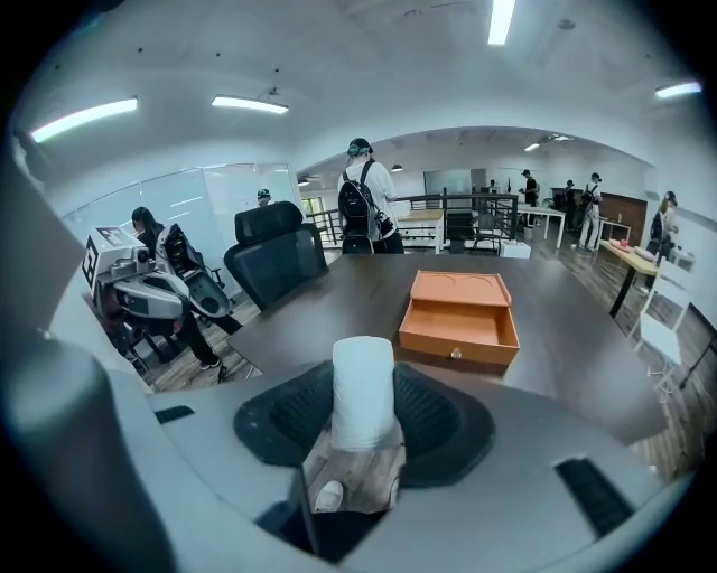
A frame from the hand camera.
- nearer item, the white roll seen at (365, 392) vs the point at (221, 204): The white roll seen at (365, 392).
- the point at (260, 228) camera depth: 0.7m.
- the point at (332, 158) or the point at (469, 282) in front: The point at (469, 282).
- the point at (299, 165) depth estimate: 3.6m.
